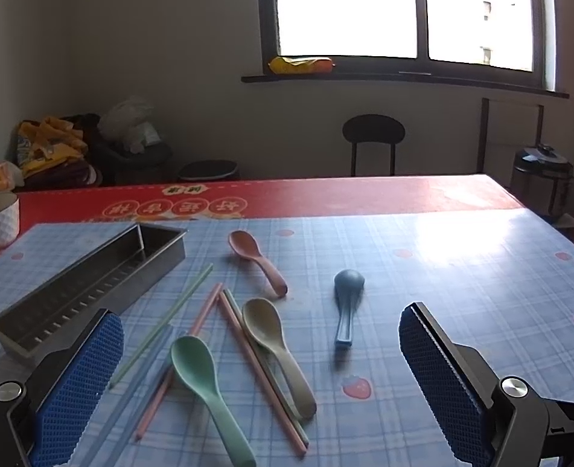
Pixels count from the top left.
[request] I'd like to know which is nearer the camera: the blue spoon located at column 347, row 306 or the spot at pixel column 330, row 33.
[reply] The blue spoon located at column 347, row 306, I think.
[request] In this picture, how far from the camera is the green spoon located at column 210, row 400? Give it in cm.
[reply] It's roughly 27.2cm from the lens.
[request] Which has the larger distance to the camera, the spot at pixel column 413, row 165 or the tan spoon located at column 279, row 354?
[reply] I think the spot at pixel column 413, row 165.
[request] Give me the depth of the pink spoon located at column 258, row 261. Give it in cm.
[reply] About 46.4cm from the camera.
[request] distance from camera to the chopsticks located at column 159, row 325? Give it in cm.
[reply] It's roughly 37.7cm from the lens.
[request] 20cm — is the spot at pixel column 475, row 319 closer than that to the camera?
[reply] nope
